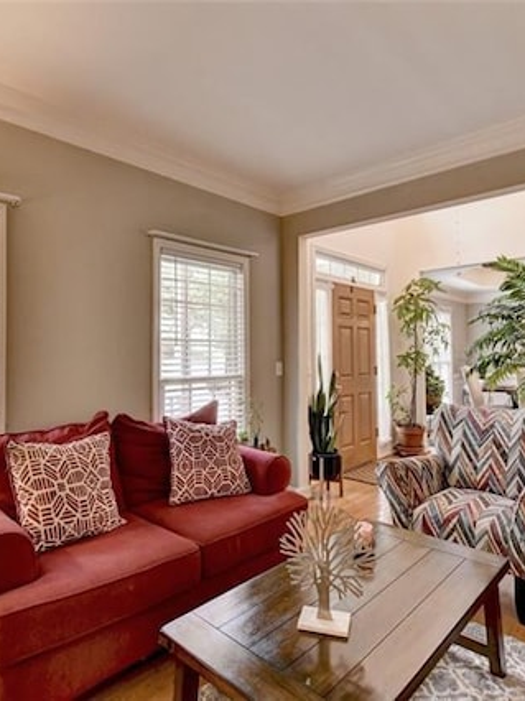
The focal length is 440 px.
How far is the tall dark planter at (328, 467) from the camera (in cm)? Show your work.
Endpoints: (309, 467), (341, 467)
Actual size ≈ 28.3 cm
Size in pixels = 341 − 309 = 32 px
Depth = focal length × actual size / size in pixels = 440 × 28.3 / 32 = 389.1 cm
